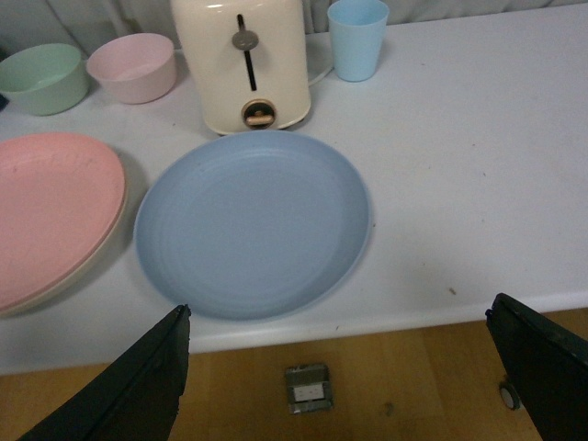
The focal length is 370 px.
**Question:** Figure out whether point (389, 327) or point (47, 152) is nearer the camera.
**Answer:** point (389, 327)

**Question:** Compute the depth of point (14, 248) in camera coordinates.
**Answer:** roughly 372 millimeters

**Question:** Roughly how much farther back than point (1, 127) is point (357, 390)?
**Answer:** roughly 480 millimeters

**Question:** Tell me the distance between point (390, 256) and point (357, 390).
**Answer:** roughly 769 millimeters

